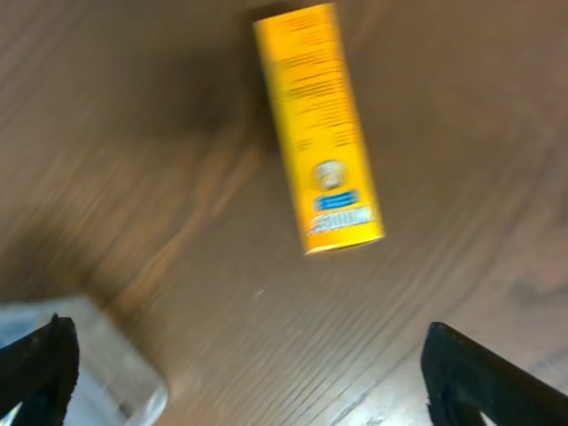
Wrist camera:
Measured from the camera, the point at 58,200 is 29.4 cm away.
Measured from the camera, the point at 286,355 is 26.9 cm away.
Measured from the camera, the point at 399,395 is 26.0 cm away.
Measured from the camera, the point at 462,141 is 26.4 cm away.
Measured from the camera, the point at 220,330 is 27.5 cm away.
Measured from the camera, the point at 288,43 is 22.3 cm away.
